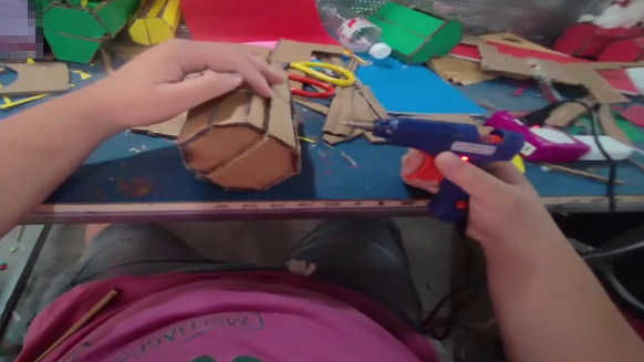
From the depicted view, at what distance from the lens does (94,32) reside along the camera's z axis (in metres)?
0.40

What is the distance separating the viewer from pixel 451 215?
1.095ft

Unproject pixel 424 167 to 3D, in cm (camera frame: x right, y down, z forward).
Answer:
(7.8, -1.6, 31.2)

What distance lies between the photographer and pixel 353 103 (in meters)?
0.47

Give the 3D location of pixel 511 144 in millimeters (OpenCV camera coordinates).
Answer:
(131, -37, 291)

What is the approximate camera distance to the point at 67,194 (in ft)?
0.86

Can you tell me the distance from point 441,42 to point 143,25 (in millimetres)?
502

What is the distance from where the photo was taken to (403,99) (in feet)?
1.72

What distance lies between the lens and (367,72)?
579mm

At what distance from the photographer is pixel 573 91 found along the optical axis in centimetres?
67.4

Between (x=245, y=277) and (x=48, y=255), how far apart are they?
929 mm

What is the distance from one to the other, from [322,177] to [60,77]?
14.40 inches

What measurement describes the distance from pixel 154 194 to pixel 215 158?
0.07 metres

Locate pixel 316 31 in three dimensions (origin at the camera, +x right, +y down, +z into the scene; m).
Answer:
(-0.007, -0.370, 0.634)

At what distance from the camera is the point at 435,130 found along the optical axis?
0.28 metres

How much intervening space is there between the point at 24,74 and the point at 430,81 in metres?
0.60

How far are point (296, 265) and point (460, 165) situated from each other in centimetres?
27.9

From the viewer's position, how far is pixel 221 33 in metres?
0.59
